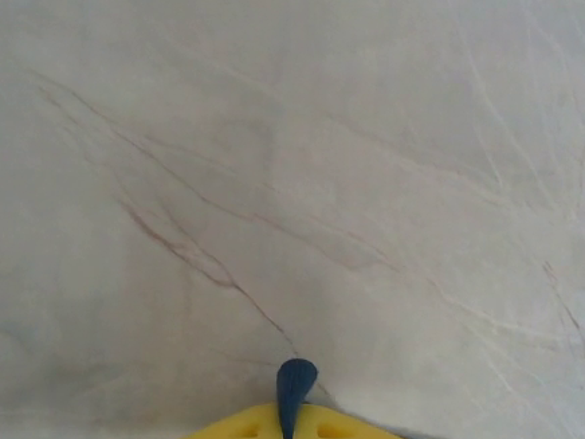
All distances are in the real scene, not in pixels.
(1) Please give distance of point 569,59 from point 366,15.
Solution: about 0.042 metres
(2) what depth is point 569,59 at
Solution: about 0.104 metres
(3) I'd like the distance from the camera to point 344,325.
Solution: about 0.100 metres
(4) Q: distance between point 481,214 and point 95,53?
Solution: about 0.076 metres
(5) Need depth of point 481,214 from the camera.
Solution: about 0.104 metres
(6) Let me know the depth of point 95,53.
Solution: about 0.088 metres
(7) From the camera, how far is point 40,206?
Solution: about 0.088 metres
